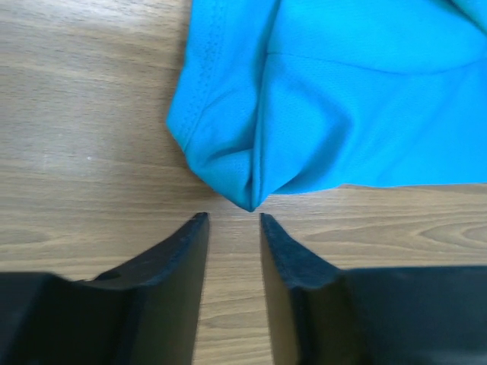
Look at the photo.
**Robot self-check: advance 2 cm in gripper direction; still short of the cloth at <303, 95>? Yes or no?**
Yes

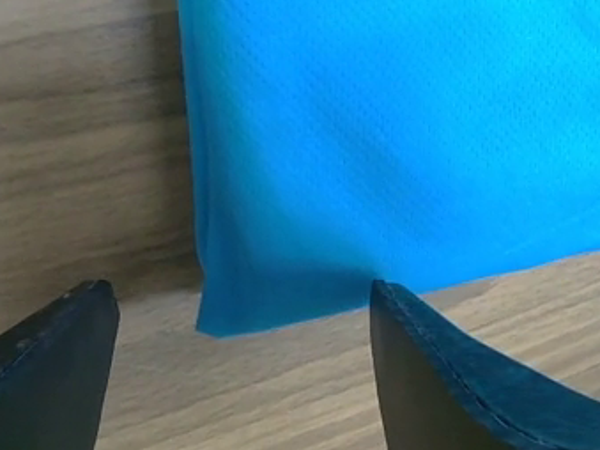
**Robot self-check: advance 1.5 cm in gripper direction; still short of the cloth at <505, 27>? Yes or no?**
Yes

